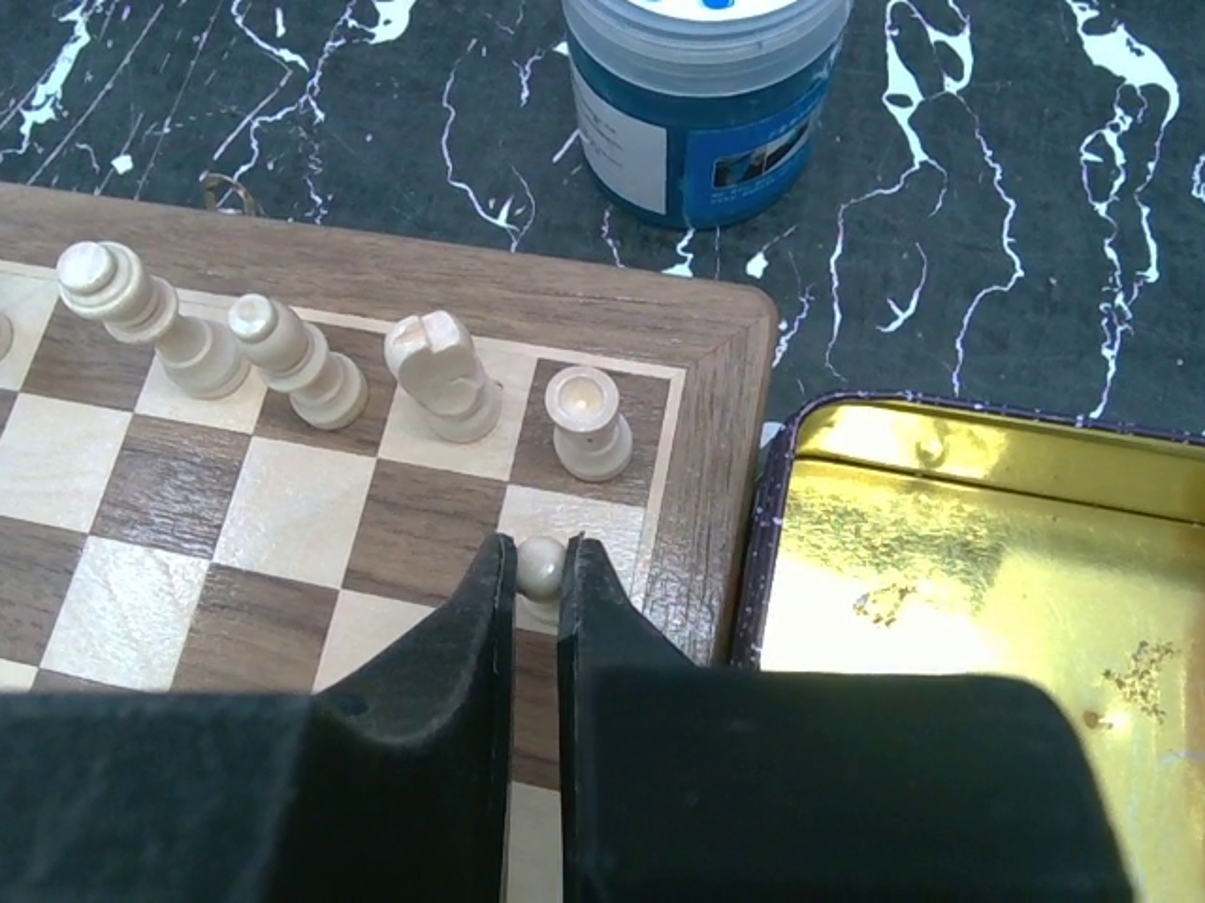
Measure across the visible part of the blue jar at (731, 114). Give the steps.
Physical size ≈ 5.7 cm
Edges: (577, 114), (818, 114)
Size in the image = 818 - 577 = 241 px
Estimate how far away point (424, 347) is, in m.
0.148
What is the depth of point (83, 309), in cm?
14.9
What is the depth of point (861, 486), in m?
0.192
